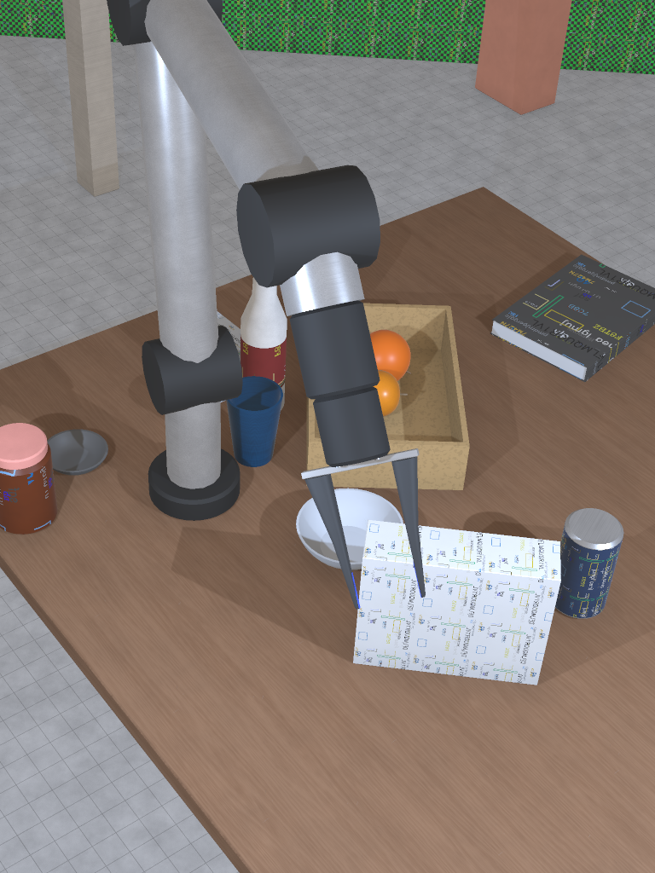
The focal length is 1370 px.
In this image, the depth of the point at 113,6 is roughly 1.37 meters.
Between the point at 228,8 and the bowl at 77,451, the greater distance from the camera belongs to the point at 228,8.
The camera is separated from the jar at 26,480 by 1.59 meters.
